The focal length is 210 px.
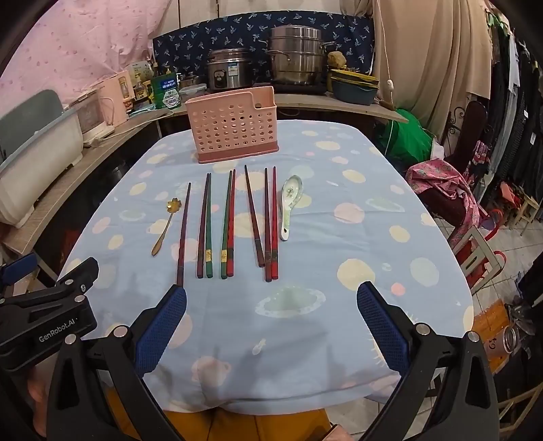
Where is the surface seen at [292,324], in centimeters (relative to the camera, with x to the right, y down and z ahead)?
(1.9, 9.8, 19.8)

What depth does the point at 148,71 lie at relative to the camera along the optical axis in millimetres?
920

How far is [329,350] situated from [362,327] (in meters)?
0.044

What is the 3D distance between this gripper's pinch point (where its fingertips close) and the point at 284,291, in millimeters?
103

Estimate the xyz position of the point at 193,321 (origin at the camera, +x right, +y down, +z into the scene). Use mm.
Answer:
(-86, 101, 200)

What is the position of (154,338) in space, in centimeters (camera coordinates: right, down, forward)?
(-5.1, 4.7, 7.0)

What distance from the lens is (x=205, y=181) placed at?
0.387 metres

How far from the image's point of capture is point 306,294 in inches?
8.73

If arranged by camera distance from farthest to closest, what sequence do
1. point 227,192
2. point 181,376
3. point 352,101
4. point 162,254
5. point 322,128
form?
point 352,101
point 322,128
point 227,192
point 162,254
point 181,376

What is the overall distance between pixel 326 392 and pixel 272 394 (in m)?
0.050

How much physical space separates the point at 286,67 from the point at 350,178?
775mm

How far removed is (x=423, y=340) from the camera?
0.184 ft

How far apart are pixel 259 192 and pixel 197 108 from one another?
220 mm

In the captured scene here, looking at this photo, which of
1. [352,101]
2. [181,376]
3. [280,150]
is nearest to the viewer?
[181,376]

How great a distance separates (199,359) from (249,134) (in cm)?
41.1

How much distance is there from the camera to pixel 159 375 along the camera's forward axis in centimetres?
15.2

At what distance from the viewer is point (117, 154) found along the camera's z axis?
0.636 meters

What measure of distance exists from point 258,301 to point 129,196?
0.364 metres

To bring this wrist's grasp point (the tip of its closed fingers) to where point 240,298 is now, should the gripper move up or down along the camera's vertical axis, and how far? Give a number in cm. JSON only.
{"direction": "down", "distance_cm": 4.1}

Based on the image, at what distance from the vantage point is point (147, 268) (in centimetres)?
24.9

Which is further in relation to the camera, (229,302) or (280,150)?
(280,150)

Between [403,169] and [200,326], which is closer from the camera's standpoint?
[200,326]

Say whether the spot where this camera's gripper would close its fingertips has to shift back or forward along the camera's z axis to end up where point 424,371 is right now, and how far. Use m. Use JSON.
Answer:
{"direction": "back", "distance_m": 0.088}

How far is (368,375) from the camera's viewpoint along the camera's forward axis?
0.499ft

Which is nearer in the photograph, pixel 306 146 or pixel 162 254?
pixel 162 254

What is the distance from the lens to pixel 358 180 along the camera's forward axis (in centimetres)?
37.1

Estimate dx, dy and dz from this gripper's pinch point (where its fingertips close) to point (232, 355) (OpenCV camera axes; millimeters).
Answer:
(-40, 88, 46)
